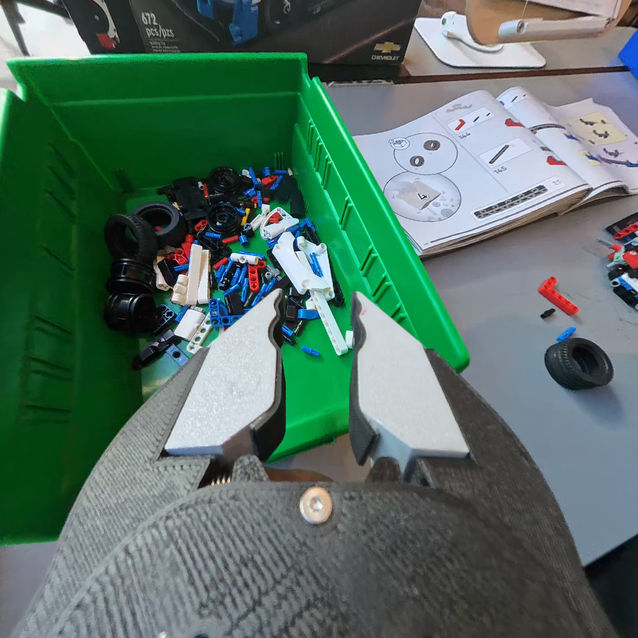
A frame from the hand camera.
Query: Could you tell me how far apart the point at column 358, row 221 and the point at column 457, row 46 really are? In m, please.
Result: 0.566 m.
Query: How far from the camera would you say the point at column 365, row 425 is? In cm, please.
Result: 7.0 cm.
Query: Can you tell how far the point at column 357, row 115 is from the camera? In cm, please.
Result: 37.2 cm.
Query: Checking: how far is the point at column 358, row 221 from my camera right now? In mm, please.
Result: 194 mm.
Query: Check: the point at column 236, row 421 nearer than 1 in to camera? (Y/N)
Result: N.
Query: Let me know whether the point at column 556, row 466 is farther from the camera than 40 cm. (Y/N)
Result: N.
